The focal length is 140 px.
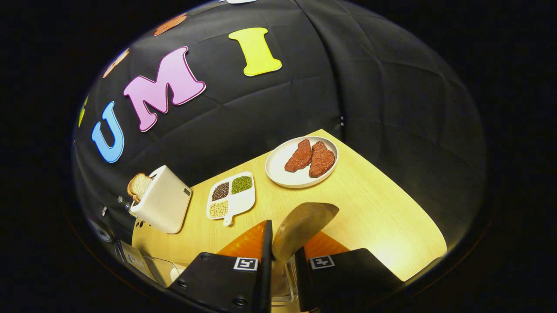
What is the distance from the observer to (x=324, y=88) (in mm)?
588

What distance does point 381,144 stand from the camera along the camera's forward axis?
0.60 m

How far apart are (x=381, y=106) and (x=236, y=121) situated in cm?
67.3

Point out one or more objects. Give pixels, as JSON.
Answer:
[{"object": "wooden spoon", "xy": [305, 224]}, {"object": "wire chopstick holder", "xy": [285, 278]}]

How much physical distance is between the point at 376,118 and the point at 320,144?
1.469 ft

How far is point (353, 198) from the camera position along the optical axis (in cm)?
24.2

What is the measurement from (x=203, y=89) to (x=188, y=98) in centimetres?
7.0

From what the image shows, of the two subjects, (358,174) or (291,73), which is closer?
(358,174)

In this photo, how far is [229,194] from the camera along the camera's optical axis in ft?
1.17

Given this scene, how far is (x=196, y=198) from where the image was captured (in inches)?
16.10

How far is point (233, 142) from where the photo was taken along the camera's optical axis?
56.3 cm

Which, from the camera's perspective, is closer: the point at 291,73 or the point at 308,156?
the point at 308,156

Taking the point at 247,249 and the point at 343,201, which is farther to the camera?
the point at 343,201

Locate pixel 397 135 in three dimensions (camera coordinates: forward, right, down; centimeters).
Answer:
(49.4, 58.6, -13.6)

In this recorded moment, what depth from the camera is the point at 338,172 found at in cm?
31.1

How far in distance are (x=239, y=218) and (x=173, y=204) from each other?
9.19 inches

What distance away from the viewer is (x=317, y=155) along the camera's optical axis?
1.166 ft

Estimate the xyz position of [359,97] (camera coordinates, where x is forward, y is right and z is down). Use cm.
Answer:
(55.3, 40.5, -35.7)
